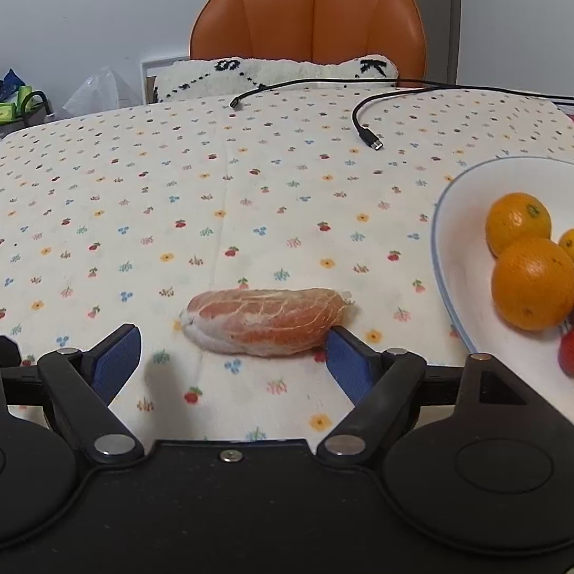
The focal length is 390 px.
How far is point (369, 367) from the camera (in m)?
0.095
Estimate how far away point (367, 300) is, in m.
0.180
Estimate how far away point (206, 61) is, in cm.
72.7
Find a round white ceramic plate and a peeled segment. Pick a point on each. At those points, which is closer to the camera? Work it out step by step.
Round white ceramic plate: pixel (487, 181), depth ≈ 18.7 cm
Peeled segment: pixel (226, 321), depth ≈ 16.0 cm
Compare the depths: 16.0 < 18.7
Closer to the camera: peeled segment
